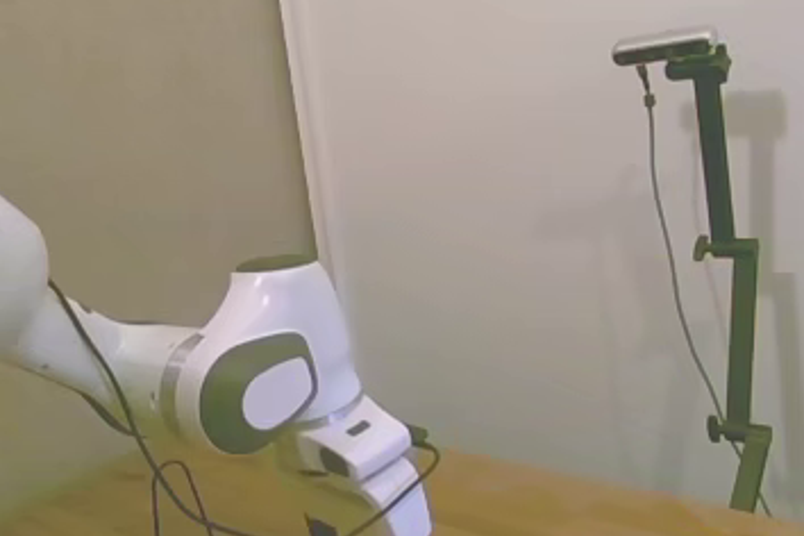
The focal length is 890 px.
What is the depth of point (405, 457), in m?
0.74
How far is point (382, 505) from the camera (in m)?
0.72
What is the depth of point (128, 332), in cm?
72.5
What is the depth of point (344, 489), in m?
0.77
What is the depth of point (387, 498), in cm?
71.9
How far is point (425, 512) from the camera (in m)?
0.74
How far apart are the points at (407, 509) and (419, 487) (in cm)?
2.1
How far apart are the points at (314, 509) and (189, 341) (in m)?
0.23
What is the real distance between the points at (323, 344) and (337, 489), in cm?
14.1
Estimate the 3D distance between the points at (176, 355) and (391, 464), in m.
0.20
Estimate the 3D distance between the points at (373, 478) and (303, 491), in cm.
12.6
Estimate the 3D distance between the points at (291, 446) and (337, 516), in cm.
8.9
